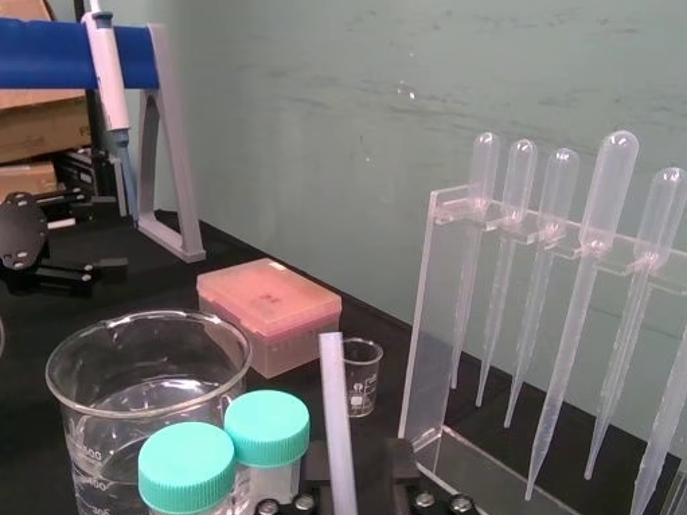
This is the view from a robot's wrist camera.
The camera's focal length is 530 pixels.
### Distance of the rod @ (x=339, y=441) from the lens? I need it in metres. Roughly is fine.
I'd say 0.15 m.

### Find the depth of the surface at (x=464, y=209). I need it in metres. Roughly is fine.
0.29 m from the camera.

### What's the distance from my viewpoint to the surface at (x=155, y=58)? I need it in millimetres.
Roughly 615 mm from the viewpoint.

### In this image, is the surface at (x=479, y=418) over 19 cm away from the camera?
yes

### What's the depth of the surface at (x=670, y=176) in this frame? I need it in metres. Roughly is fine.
It's 0.21 m away.

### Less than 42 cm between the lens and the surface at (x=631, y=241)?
yes

